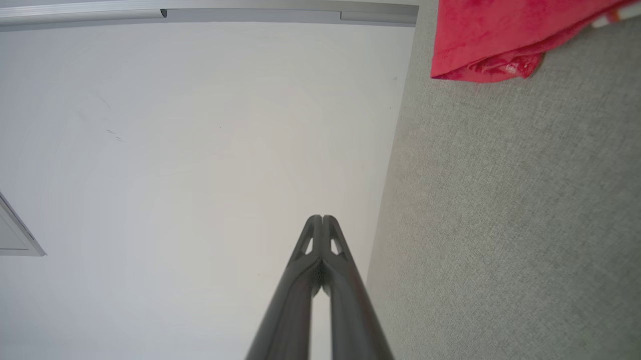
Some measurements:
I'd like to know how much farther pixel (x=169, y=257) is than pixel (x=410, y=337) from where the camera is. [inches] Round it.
~16 in.
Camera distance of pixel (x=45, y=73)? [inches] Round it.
~19 in.
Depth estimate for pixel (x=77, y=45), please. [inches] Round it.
~19 in.
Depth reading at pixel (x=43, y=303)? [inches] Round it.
~29 in.
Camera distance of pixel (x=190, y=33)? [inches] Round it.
~19 in.
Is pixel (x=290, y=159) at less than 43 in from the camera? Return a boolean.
True
